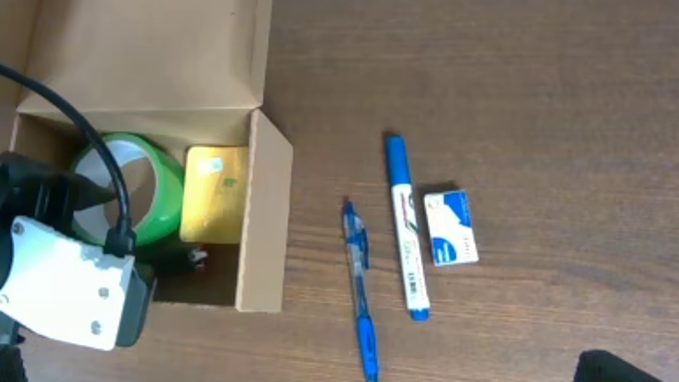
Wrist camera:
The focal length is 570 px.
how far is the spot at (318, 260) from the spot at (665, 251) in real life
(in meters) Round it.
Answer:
Best guess: 0.25 meters.
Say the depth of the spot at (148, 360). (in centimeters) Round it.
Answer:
46 centimeters, roughly.
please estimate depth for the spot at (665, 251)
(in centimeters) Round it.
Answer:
Estimated at 42 centimeters.
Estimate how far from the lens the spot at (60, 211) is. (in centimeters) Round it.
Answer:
The camera is 31 centimeters from the spot at (60, 211).
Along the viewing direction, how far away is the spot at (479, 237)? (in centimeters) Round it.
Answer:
Roughly 44 centimeters.
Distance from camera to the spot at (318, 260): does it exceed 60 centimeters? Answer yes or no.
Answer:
No.
